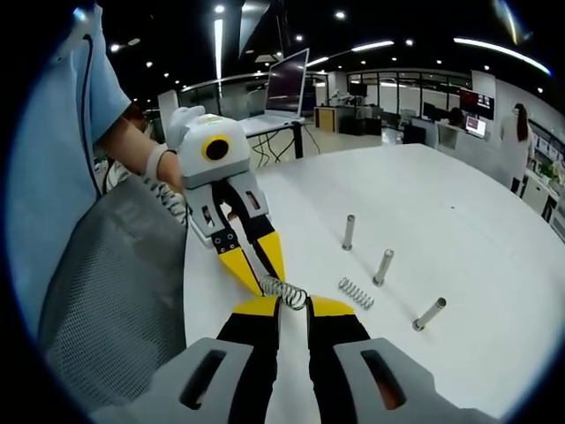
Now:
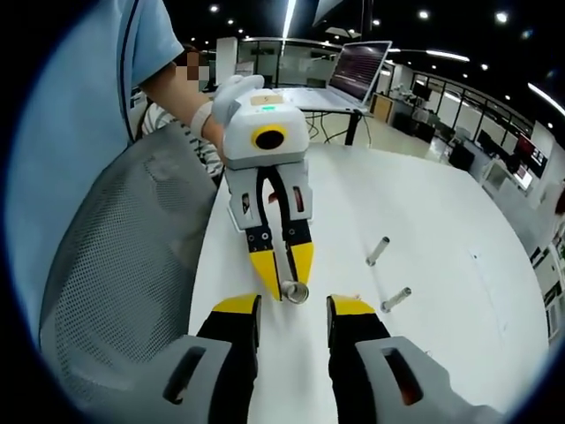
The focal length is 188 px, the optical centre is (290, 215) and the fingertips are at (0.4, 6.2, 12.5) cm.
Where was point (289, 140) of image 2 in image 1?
[233, 147]
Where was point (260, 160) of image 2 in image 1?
[213, 173]
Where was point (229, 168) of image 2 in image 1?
[187, 188]
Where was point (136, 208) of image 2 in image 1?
[114, 257]
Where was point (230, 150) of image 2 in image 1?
[185, 168]
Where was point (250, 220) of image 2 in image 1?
[213, 227]
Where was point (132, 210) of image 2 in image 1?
[111, 259]
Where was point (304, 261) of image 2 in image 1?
[273, 250]
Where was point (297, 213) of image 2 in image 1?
[254, 211]
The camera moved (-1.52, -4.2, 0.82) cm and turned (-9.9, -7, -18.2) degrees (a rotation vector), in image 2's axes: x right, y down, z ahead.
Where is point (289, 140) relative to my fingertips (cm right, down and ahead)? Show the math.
Match in image 1: (233, 147)
Lens distortion: too large to triangulate
Estimated depth ≈ 13.4 cm
Right of the camera ≈ -0.1 cm
Down from the camera ≈ -5.7 cm
Offset = (right, down, depth) − fingertips = (-0.1, -5.7, 13.4) − (0.4, 6.2, 12.5) = (-0.5, -11.9, 0.9) cm
Between the fingers? no
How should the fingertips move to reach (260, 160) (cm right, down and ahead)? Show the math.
Match in image 1: (213, 173)
Lens distortion: too large to triangulate
Estimated depth ≈ 15.2 cm
Right of the camera ≈ -2.5 cm
Down from the camera ≈ -4.7 cm
Offset = (right, down, depth) − fingertips = (-2.5, -4.7, 15.2) − (0.4, 6.2, 12.5) = (-2.9, -10.9, 2.7) cm
Between the fingers? no
